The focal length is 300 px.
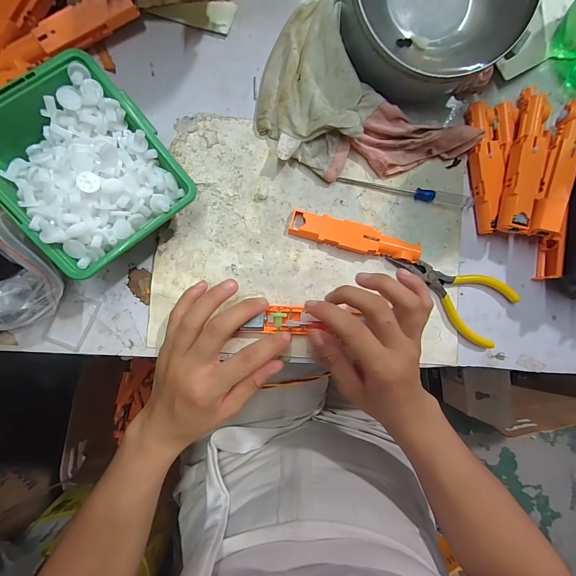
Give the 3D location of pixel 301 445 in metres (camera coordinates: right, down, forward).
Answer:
(0.015, 0.173, 0.336)

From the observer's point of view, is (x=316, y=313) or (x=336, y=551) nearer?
(x=316, y=313)

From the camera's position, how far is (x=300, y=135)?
0.864 ft

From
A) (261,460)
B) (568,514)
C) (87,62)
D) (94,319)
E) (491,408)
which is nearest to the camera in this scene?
(87,62)

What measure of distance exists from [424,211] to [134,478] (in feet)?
1.117

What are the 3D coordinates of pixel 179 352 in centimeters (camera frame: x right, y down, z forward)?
(-7.9, 4.6, 22.0)

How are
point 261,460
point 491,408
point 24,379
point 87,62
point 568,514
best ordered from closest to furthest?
1. point 87,62
2. point 261,460
3. point 491,408
4. point 24,379
5. point 568,514

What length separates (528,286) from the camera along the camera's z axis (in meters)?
0.293

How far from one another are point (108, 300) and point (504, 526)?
0.386m

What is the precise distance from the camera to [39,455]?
2.693 feet

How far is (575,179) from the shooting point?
26.4 cm

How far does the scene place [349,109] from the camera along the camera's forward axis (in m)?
0.262

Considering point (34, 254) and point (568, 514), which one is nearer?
point (34, 254)

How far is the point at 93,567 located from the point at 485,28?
0.535 m

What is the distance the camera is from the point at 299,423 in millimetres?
374

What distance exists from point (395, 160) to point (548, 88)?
0.589 feet

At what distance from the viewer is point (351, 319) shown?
0.706 ft

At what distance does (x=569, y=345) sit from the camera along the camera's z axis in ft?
0.964

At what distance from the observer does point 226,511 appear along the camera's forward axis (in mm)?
303

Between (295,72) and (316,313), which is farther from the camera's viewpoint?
(295,72)

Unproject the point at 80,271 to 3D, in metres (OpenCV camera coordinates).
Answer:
(-0.146, -0.012, 0.214)

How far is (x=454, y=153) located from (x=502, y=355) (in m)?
0.195

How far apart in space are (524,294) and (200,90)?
1.170ft
